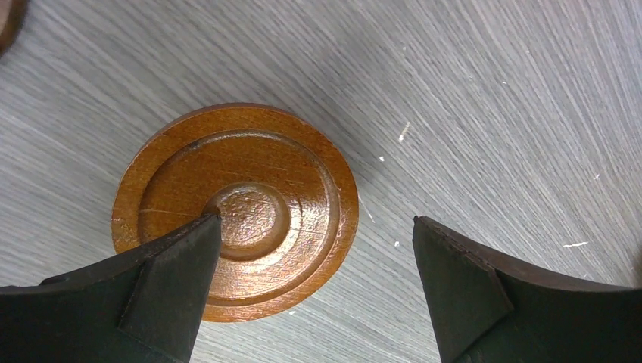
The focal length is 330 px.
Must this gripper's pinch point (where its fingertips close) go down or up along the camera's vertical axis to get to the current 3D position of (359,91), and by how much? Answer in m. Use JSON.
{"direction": "up", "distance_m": 0.061}

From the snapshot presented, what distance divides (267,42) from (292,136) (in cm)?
4.0

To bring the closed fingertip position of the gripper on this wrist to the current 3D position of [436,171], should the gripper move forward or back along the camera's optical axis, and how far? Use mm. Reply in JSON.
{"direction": "forward", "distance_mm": 33}

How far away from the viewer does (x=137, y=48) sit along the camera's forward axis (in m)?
0.121

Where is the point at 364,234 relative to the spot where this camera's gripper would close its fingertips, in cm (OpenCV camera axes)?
(2.7, 1.1, 3.4)

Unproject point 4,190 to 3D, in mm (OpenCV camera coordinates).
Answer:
(-122, 3, 124)

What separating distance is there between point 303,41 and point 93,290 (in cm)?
11.5

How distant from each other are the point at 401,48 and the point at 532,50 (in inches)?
3.11

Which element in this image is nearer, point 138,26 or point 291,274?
point 138,26

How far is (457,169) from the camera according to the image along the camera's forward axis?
18.6cm

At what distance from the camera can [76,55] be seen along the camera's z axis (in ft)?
0.381

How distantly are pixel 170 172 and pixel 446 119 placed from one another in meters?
0.136

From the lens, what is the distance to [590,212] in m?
0.238

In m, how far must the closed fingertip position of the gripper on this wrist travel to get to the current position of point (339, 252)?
0.024

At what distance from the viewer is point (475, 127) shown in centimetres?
18.0

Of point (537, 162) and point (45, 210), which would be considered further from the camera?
point (537, 162)

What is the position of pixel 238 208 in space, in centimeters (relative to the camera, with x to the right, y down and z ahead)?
(-3.6, 1.1, 14.4)

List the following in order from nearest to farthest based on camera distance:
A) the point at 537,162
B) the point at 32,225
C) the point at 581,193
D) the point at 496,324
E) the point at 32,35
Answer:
the point at 496,324 → the point at 32,35 → the point at 32,225 → the point at 537,162 → the point at 581,193

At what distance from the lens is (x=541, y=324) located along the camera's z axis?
0.210 feet

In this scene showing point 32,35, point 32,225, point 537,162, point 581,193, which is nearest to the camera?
point 32,35

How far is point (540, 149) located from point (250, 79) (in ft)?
0.586

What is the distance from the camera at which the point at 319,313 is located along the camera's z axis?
194 mm

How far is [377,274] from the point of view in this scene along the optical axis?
0.197 metres

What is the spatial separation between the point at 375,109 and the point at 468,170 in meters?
0.073

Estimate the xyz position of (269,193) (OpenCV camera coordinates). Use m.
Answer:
(-0.023, 0.005, 0.144)

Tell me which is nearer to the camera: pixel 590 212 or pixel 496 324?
pixel 496 324

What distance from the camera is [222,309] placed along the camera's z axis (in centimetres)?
15.9
